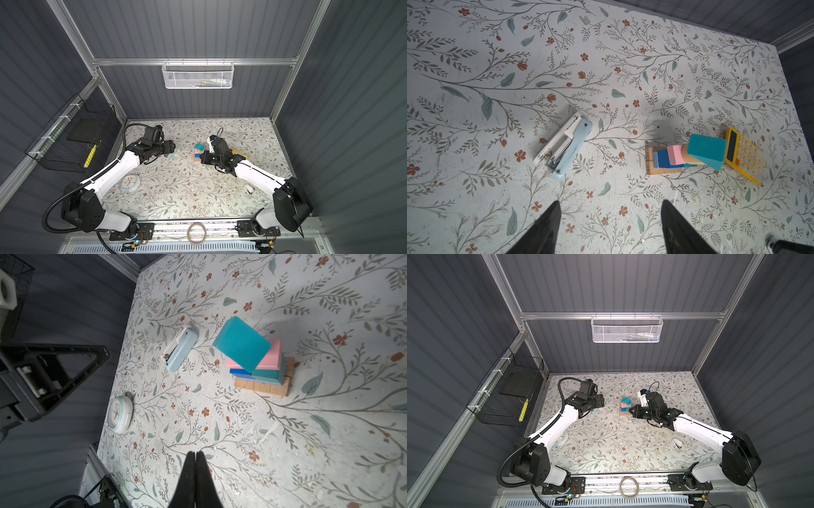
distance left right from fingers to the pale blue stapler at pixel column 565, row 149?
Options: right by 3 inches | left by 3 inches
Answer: left by 3 inches
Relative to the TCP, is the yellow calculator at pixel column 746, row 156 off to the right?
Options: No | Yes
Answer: Yes
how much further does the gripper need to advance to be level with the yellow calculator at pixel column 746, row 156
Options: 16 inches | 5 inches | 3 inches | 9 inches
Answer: 9 inches
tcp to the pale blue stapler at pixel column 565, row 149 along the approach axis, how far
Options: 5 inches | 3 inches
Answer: 5 inches
